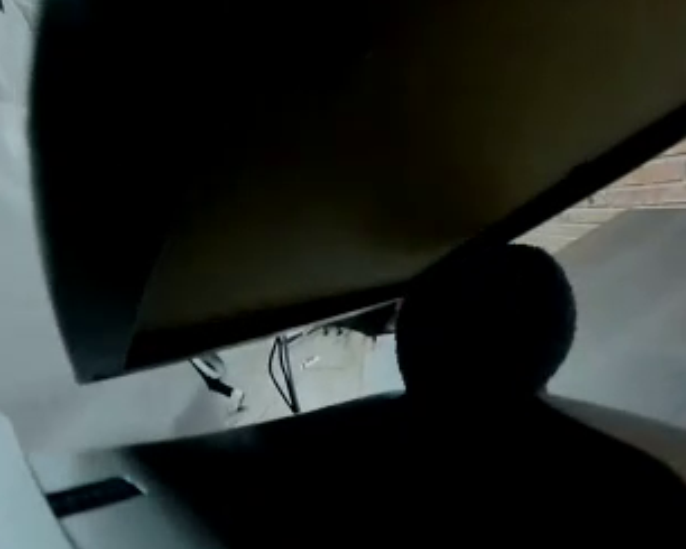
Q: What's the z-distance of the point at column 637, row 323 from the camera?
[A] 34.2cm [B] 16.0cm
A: A
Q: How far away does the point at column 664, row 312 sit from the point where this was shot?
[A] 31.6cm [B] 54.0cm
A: A
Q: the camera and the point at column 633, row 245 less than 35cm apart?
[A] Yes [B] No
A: B
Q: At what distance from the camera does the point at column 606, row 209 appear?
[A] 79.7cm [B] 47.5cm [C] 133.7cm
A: A
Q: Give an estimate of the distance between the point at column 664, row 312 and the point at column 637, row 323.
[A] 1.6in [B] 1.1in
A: A
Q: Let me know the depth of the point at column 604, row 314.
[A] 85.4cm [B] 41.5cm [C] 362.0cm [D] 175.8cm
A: B
